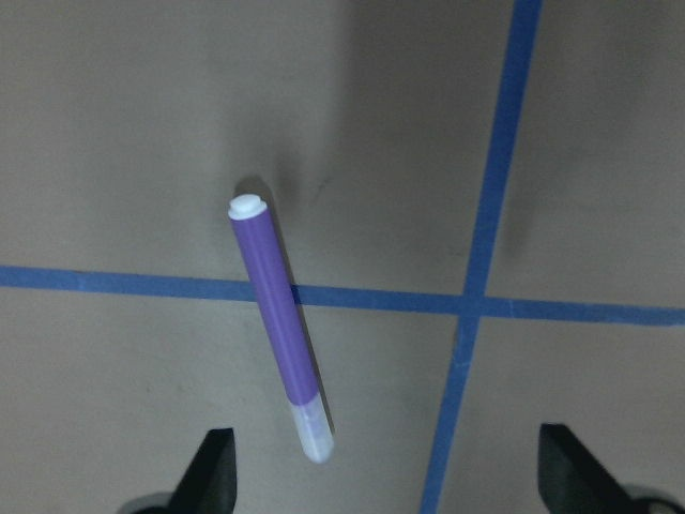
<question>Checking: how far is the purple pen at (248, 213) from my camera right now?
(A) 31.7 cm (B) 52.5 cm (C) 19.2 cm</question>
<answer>(C)</answer>
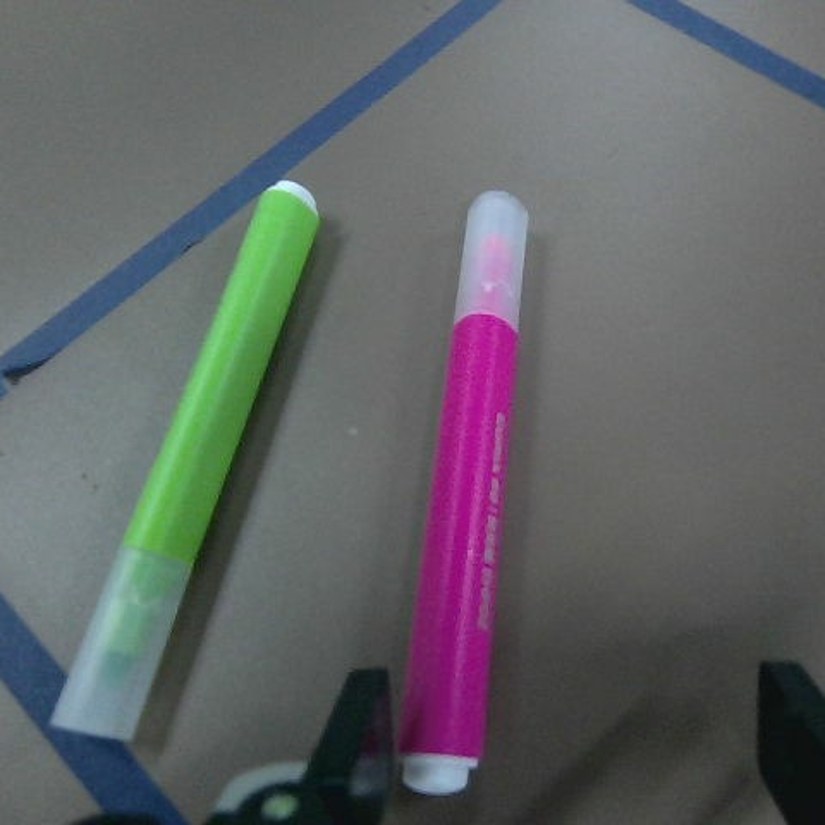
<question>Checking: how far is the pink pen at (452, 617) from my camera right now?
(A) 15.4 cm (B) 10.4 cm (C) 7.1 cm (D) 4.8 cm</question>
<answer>(A)</answer>
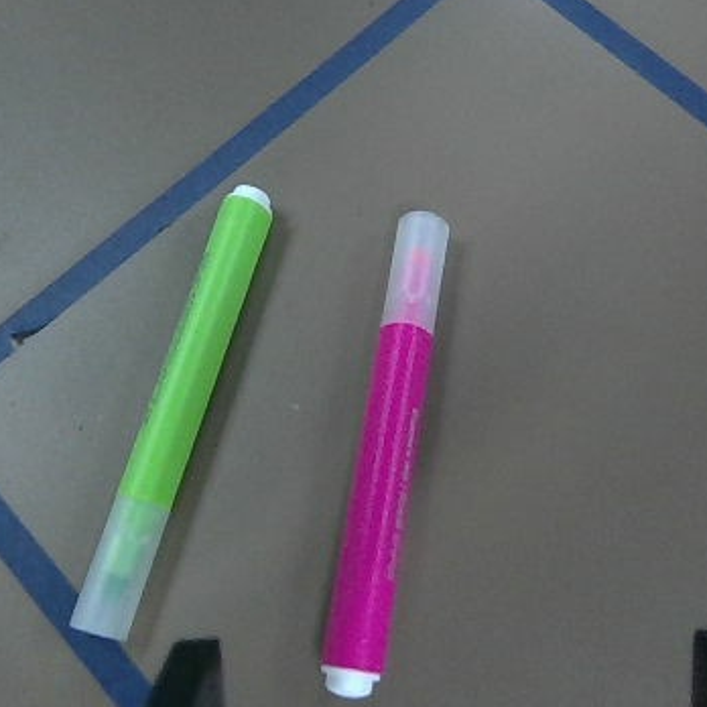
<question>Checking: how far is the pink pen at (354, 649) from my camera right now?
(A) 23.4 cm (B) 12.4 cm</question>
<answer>(A)</answer>
